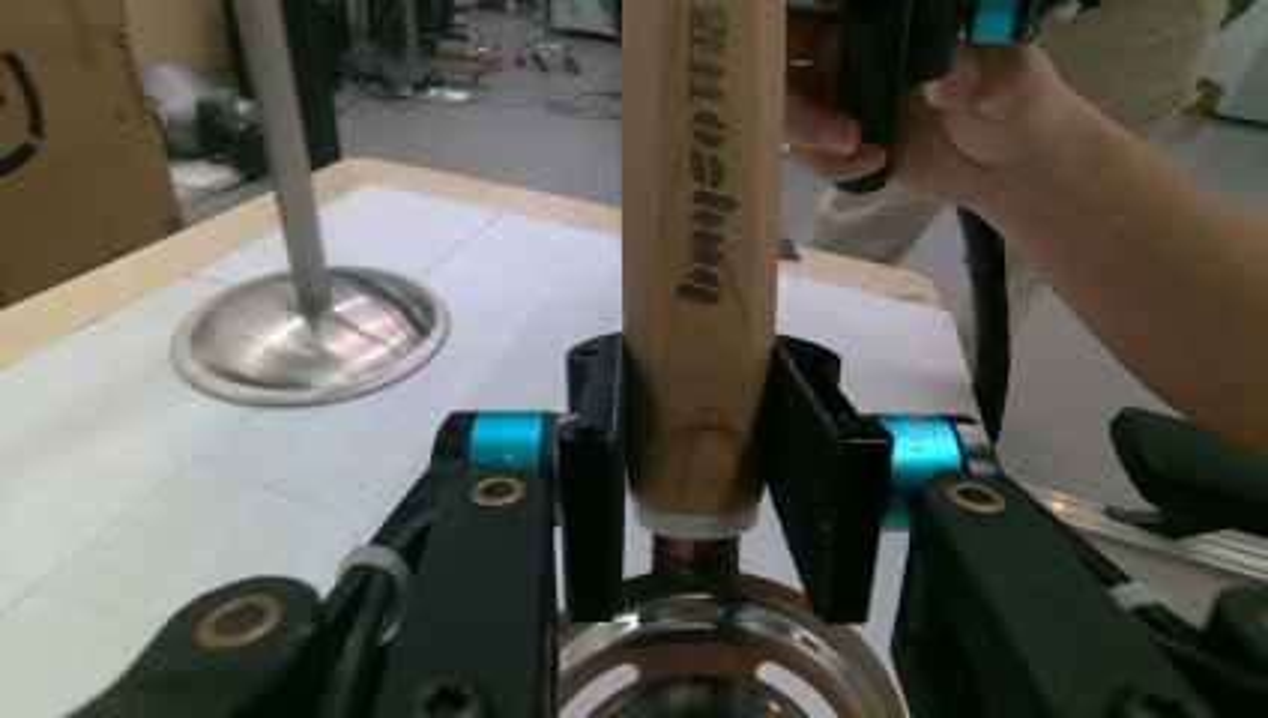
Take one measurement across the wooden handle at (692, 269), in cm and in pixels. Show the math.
Physical span ~ 2.0 cm
Edge pixels: (623, 269), (776, 269)
Span in the image = 776 - 623 = 153 px
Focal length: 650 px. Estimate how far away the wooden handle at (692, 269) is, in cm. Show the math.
Depth = focal length * physical span / span in the image = 650 * 2.0 / 153 = 8.5 cm
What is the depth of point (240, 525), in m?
0.269
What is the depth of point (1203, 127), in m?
3.696
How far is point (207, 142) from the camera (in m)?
2.124
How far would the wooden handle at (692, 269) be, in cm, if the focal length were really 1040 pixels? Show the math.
Depth = focal length * physical span / span in the image = 1040 * 2.0 / 153 = 13.6 cm
